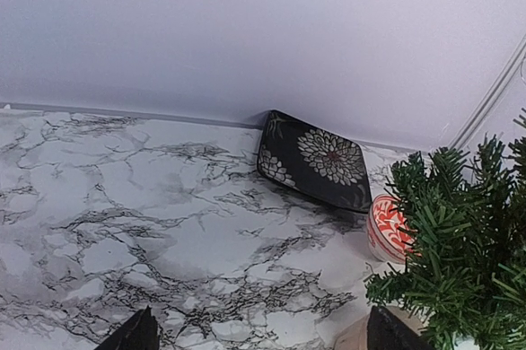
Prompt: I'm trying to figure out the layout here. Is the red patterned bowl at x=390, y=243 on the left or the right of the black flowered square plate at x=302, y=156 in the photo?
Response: right

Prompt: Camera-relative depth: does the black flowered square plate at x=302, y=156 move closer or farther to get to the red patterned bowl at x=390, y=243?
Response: closer

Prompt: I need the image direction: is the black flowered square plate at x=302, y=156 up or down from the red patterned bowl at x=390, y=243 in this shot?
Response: up

